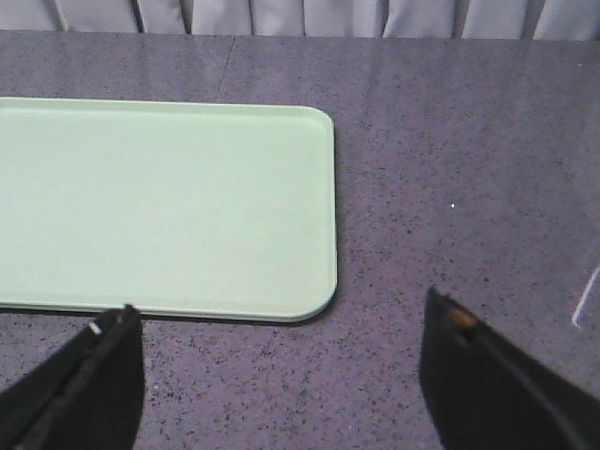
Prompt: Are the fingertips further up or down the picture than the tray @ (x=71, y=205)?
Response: Down.

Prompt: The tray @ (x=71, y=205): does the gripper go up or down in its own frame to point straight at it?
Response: Down.

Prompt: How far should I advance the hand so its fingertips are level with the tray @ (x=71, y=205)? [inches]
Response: 12.7 inches.

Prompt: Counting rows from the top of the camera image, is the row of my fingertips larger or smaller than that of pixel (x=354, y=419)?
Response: Smaller.

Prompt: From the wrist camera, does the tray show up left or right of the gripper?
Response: Left.

